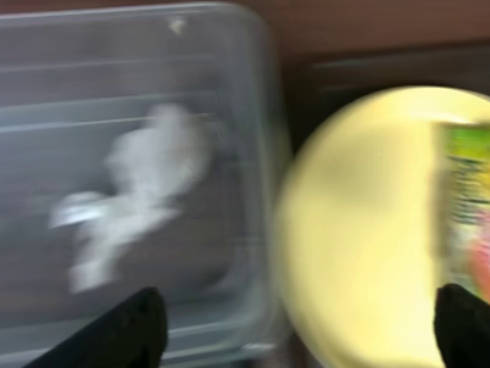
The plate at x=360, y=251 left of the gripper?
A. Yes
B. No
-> B
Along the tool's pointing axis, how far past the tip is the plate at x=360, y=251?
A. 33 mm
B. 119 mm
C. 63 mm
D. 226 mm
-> B
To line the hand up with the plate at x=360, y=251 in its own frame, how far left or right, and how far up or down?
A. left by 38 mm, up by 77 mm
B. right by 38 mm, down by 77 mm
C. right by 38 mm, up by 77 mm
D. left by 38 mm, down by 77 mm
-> B
